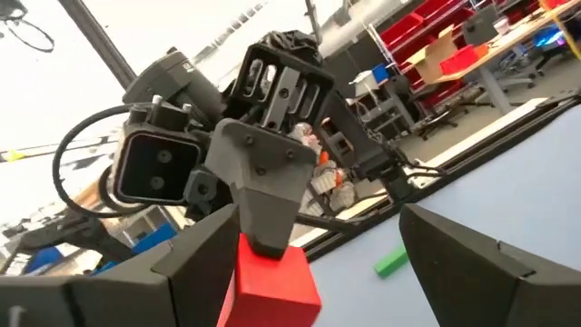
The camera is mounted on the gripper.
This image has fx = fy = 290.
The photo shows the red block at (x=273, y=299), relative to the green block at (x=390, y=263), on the left.
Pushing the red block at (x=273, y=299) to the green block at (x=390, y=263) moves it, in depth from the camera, farther
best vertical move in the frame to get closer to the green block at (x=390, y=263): down
